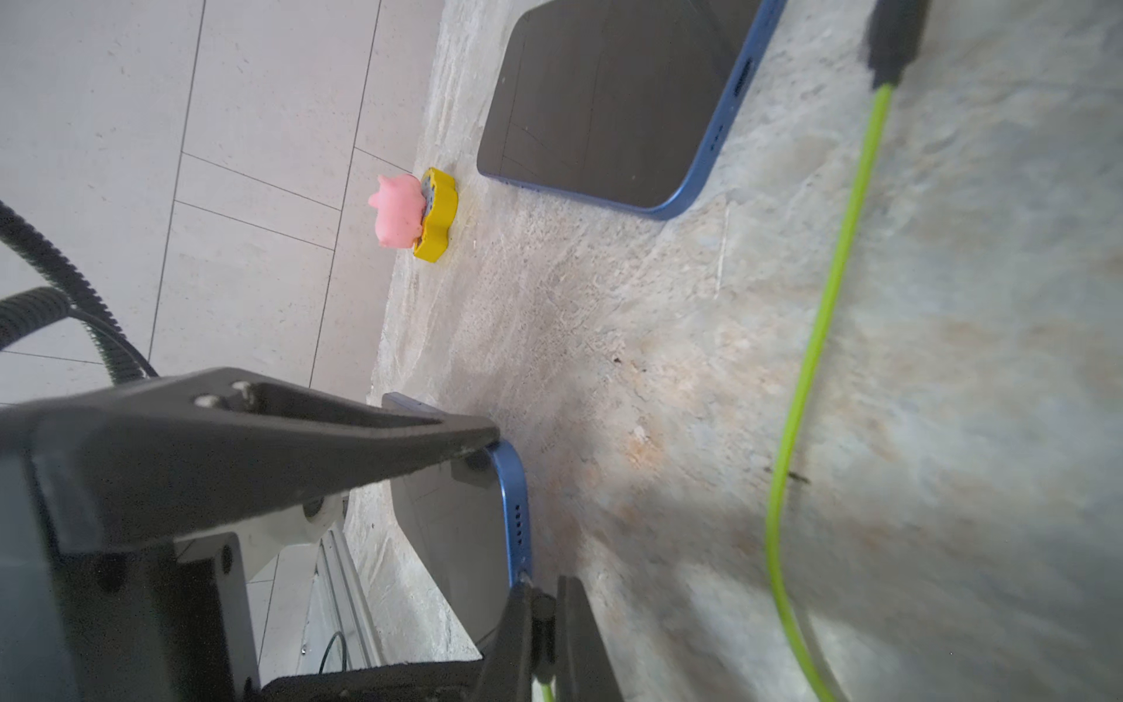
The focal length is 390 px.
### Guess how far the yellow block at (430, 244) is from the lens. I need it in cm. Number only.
26.5

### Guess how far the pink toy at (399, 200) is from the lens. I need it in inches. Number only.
10.0

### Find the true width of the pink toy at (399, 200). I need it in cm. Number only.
2.9

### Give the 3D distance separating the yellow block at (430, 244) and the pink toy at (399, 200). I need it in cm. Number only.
3.1

